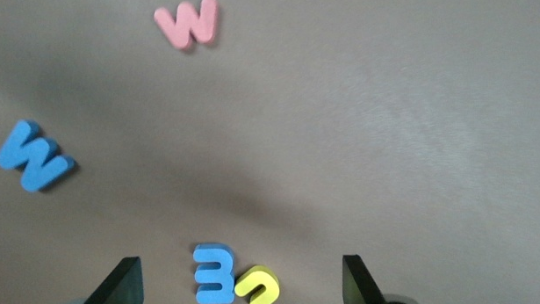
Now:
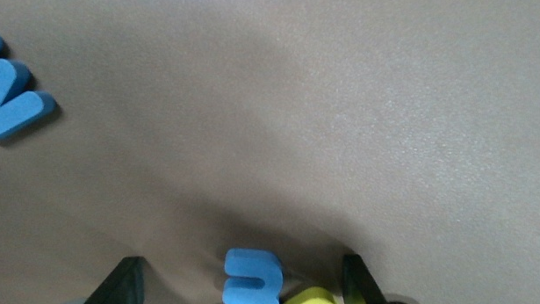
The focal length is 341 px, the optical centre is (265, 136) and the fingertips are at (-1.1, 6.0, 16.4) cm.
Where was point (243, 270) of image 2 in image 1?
[206, 258]
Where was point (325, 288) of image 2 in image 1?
[264, 265]
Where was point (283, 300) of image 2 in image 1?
[237, 276]
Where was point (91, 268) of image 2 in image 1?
[98, 268]
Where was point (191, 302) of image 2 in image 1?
[176, 284]
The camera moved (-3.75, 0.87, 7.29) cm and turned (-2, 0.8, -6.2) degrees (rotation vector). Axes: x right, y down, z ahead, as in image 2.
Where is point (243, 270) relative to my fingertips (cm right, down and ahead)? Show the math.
In image 1: (206, 258)
Lens distortion: small
Corrected for the turn = (206, 258) rotated by (2, -0.8, 6.2) degrees = (190, 238)
Shift in x = 190 - 243 = -53 px
Pixels from centre = 190 - 265 = -75 px
Depth = (focal length * move right - pixels from centre * move ahead) / shift = (341 * (-3.75) - (-75) * 7.29) / (-53) = (-1278.75 - (-546.75)) / (-53) = -732 / (-53) = 13.8 cm
Right of the camera = (x - centre x) * depth / focal length = (243 - 265) * 13.8 / 341 = -0.9 cm
Down from the camera = (y - centre y) * depth / focal length = (270 - 136) * 13.8 / 341 = 5.4 cm
Offset = (right, down, depth) - fingertips = (-0.9, 5.4, 13.8) - (-1.1, 6.0, 16.4) = (0.2, -0.6, -2.6) cm
Between the fingers? maybe
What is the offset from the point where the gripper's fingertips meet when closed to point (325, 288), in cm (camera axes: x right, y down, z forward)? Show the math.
In image 1: (264, 265)
Lens distortion: small
Corrected for the turn = (264, 265) rotated by (2, -0.8, 6.2) degrees = (246, 251)
Shift in x = 246 - 325 = -79 px
Pixels from centre = 246 - 265 = -19 px
Depth = (focal length * move right - pixels from centre * move ahead) / shift = (341 * (-3.75) - (-19) * 7.29) / (-79) = (-1278.75 - (-138.51)) / (-79) = -1140.24 / (-79) = 14.4 cm
Right of the camera = (x - centre x) * depth / focal length = (325 - 265) * 14.4 / 341 = 2.5 cm
Down from the camera = (y - centre y) * depth / focal length = (288 - 136) * 14.4 / 341 = 6.4 cm
Offset = (right, down, depth) - fingertips = (2.5, 6.4, 14.4) - (-1.1, 6.0, 16.4) = (3.6, 0.4, -2.0) cm
Between the fingers? maybe
